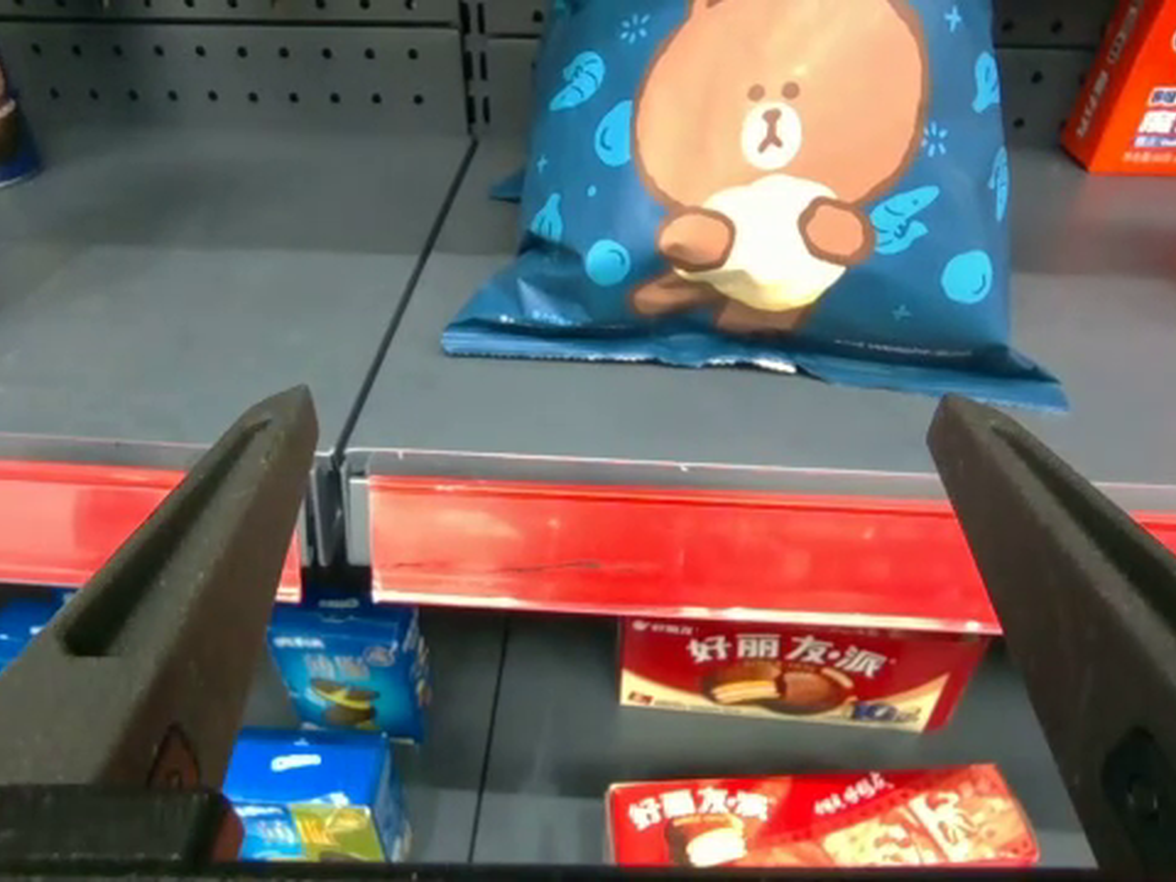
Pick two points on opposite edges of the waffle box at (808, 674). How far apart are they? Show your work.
Physical size: about 25.4 cm
Edge pixels: (622, 664), (967, 684)
Size in the image = sqrt((967 - 622)^2 + (684 - 664)^2) = 346 px
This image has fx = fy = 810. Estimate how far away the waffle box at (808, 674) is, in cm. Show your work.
Distance from the camera = focal length * physical size / size in the image = 810 * 25.4 / 346 = 59.5 cm
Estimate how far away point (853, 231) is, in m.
0.254
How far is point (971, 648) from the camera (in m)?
0.560
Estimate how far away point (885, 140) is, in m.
0.245
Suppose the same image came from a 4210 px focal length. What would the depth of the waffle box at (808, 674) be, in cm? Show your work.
Distance from the camera = focal length * physical size / size in the image = 4210 * 25.4 / 346 = 309.1 cm
